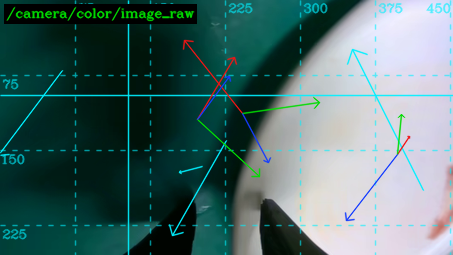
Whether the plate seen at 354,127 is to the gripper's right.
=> Yes
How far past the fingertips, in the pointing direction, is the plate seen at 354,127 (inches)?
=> 0.9
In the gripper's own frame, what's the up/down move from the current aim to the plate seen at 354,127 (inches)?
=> up: 1.0
